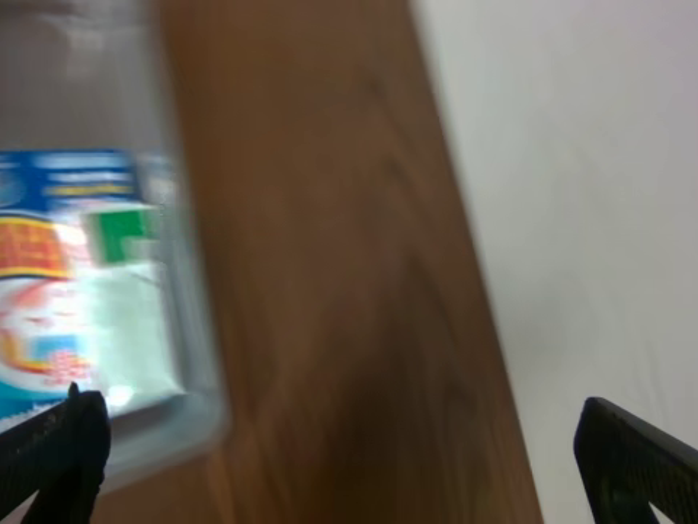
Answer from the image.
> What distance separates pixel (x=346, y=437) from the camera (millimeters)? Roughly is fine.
416 millimeters
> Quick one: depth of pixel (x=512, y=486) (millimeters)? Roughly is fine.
520 millimeters
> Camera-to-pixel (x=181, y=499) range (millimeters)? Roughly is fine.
336 millimeters
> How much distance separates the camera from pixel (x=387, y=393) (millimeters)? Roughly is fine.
447 millimeters
